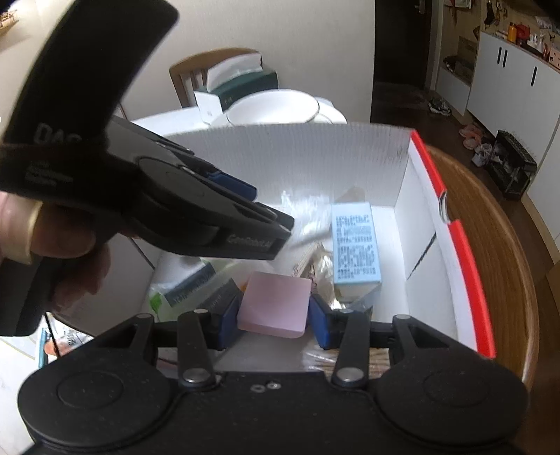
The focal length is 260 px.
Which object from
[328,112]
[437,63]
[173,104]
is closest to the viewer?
[328,112]

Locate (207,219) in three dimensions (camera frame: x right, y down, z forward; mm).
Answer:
(-23, -7, 87)

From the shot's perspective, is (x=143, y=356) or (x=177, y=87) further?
(x=177, y=87)

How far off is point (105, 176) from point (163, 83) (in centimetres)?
131.0

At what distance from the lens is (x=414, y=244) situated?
21.8 cm

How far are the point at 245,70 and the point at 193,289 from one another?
44.2 cm

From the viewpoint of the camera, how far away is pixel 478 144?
4.908 feet

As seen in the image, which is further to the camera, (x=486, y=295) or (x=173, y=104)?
(x=173, y=104)

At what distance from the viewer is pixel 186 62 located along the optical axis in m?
0.924

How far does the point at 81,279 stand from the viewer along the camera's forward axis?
0.321 feet

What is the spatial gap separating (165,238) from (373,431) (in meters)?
0.080

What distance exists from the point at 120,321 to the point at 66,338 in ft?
0.323

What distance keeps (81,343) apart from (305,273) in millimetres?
251

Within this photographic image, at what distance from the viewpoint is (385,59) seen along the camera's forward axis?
2050mm

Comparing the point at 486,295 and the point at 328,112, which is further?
the point at 328,112

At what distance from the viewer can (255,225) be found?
107mm

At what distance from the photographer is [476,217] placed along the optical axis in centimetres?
26.3

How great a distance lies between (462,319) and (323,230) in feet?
0.564

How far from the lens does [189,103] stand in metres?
1.113

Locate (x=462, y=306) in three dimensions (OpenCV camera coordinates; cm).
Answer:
(11.0, 4.0, 12.0)

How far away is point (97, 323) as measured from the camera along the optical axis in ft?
0.584

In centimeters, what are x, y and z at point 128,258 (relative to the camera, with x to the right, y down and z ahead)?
(-14.1, 1.8, 22.6)

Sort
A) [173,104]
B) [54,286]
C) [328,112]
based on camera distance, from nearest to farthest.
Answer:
[54,286], [328,112], [173,104]
